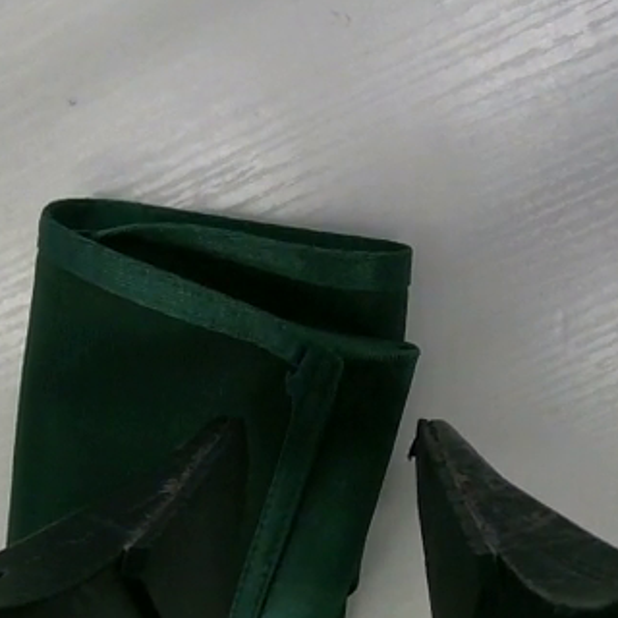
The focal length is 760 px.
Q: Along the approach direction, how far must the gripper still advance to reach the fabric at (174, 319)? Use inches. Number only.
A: 0.9
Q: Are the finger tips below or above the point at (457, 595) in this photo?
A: above
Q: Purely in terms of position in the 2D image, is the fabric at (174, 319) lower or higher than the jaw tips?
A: higher
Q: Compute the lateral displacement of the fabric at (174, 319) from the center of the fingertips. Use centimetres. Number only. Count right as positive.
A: -3.2
